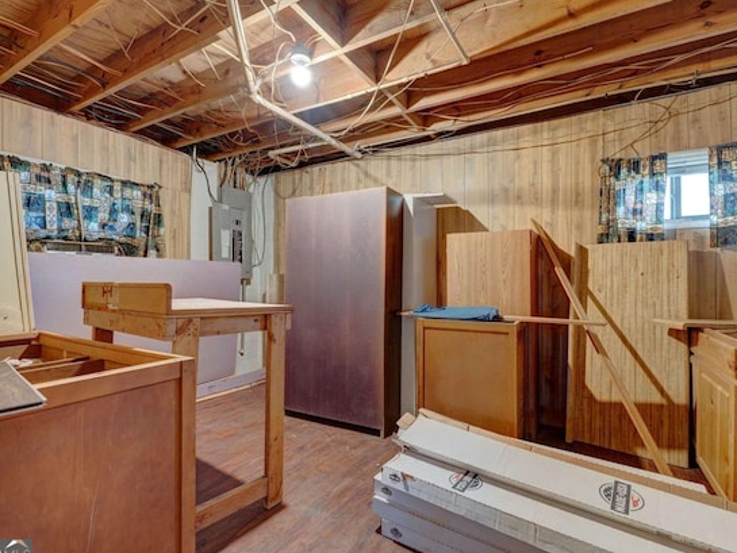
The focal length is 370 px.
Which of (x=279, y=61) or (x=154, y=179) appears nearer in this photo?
(x=279, y=61)

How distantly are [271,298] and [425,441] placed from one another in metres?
2.91

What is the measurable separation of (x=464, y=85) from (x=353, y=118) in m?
0.92

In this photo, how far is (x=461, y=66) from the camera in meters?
2.57

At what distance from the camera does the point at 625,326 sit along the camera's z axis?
8.11ft

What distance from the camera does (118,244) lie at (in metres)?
3.21

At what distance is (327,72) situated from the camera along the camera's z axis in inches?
105

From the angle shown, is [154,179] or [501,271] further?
[154,179]

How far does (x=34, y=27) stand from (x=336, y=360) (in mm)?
2730

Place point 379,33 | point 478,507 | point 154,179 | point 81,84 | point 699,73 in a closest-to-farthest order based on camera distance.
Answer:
1. point 478,507
2. point 379,33
3. point 699,73
4. point 81,84
5. point 154,179

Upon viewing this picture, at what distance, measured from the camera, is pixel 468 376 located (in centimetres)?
239

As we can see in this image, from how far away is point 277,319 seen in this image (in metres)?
1.86

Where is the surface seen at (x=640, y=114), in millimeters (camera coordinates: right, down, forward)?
(1964, -1169, 2647)

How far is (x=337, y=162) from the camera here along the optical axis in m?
3.95

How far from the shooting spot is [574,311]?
2.64m

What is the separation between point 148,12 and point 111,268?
5.95 ft

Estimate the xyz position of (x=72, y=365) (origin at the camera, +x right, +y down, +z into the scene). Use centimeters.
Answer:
(-100, 30, 129)

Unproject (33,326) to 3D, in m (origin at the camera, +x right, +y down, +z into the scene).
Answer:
(-1.80, 0.27, 2.06)

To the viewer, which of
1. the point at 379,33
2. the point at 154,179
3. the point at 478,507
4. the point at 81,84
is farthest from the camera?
the point at 154,179

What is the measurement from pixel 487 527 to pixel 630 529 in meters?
0.52

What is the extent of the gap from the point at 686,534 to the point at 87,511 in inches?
73.0

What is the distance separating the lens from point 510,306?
2.62 meters
